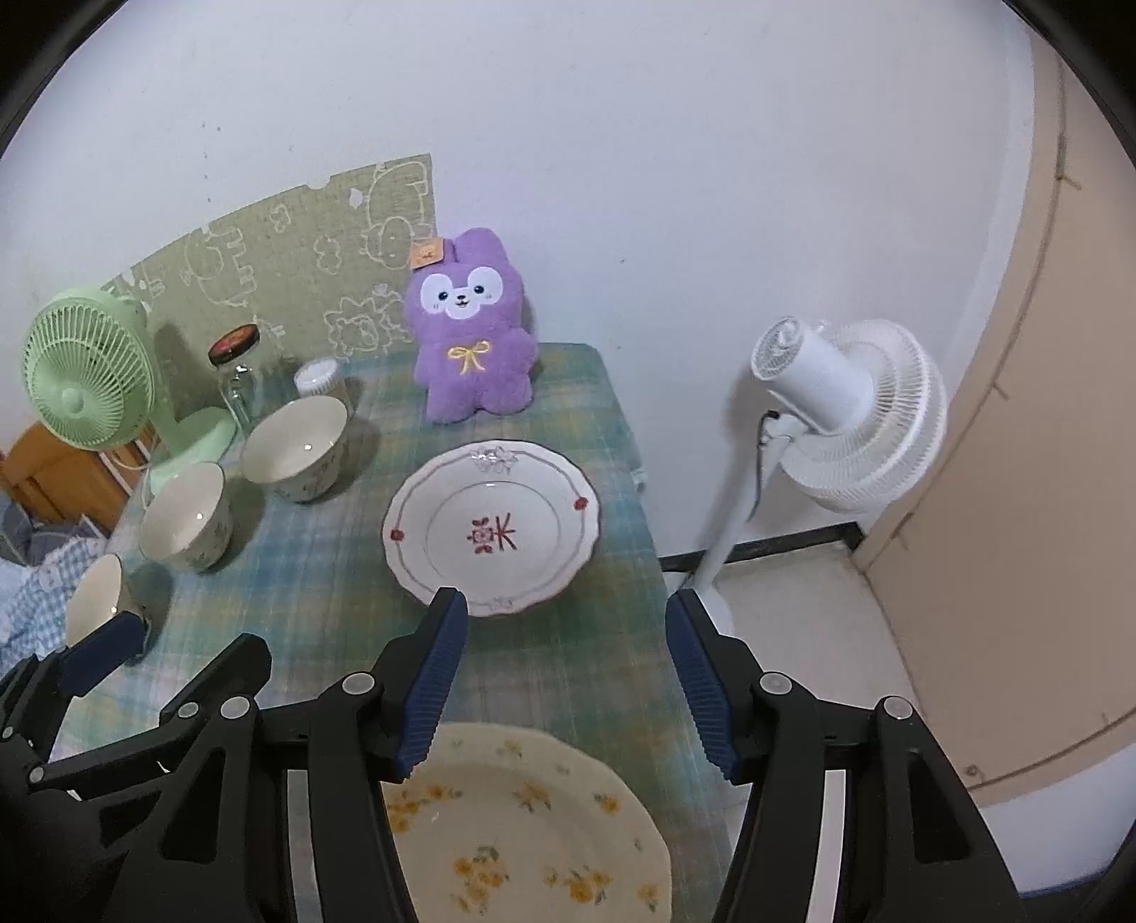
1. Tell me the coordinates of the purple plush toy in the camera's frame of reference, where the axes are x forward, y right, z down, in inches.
(16.6, -4.2, -7.6)
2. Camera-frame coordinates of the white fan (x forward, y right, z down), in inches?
(18.2, 14.8, -2.8)
